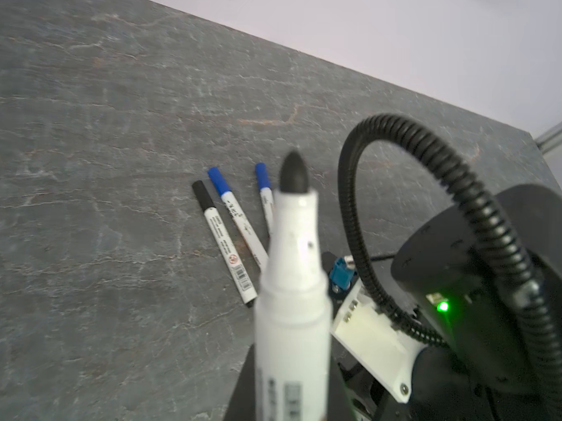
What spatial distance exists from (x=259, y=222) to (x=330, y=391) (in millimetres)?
255

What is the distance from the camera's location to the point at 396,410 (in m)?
0.180

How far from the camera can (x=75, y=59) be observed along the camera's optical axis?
33.8cm

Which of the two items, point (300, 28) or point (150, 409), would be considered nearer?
point (150, 409)

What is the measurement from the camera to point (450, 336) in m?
0.122

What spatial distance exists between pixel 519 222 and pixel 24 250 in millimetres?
336

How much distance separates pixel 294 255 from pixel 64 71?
16.00 inches

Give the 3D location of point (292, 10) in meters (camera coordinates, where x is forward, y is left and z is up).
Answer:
(0.448, -0.019, 0.306)

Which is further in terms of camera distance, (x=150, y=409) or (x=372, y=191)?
(x=372, y=191)

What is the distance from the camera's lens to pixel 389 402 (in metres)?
0.181

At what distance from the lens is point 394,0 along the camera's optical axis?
0.437 meters

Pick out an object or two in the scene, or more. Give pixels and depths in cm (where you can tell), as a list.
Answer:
- black cap [204, 195]: 30.5 cm
- black corrugated cable [474, 199]
- uncapped pen [293, 300]

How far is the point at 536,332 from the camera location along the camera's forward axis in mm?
98

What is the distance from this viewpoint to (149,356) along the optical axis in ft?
0.778

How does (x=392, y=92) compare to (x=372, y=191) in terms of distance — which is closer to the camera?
(x=372, y=191)

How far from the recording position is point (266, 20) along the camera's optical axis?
460 millimetres

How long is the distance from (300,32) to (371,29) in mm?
121

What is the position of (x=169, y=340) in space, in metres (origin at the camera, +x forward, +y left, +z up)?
(0.247, 0.095, -0.104)
